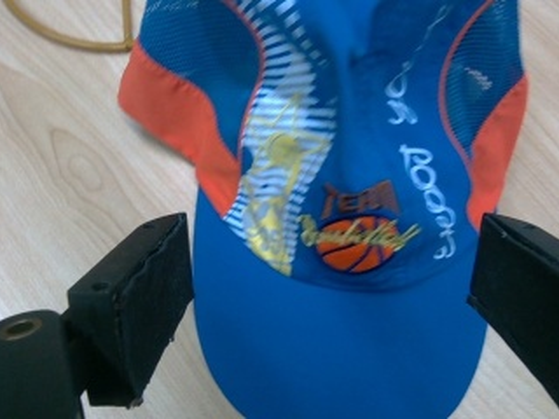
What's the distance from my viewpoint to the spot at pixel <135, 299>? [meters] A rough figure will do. 0.07 m
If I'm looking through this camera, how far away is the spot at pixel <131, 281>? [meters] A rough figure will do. 0.07 m
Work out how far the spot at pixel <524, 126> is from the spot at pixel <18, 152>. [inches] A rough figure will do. 11 in
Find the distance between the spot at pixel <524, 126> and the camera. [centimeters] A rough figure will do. 22 cm
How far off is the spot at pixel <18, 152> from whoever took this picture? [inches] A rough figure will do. 8 in
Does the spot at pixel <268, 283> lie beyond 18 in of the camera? no
